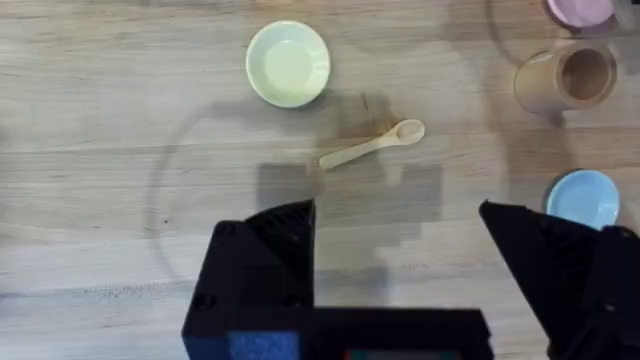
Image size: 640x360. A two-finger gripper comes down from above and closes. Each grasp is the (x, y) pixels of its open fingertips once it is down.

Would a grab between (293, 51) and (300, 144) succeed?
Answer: No

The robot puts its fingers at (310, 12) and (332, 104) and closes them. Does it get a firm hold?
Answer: No

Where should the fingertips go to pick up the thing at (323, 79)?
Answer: [[241, 69], [334, 64]]

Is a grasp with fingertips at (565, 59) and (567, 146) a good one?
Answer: No

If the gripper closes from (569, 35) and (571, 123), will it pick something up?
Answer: Yes

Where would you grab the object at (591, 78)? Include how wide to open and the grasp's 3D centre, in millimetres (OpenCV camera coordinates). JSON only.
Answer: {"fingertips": [[555, 37], [566, 122]], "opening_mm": 80, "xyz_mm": [234, -99, 349]}

